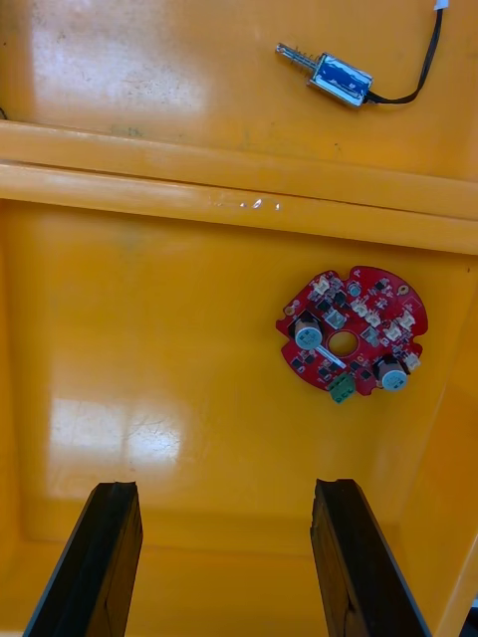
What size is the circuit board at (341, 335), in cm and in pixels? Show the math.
Actual size ≈ 9.1 cm
Edge pixels: (288, 363), (418, 296)
Size in pixels = √((418 − 288)² + (363 − 296)²) = 146 px
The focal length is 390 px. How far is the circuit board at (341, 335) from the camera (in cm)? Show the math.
Distance = focal length × actual size ÷ size in pixels = 390 × 9.1 ÷ 146 = 24.3 cm
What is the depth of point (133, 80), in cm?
21.1
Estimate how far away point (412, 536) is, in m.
0.298
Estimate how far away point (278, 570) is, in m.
0.314
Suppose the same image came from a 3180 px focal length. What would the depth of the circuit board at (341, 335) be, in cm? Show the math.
Distance = focal length × actual size ÷ size in pixels = 3180 × 9.1 ÷ 146 = 198.2 cm
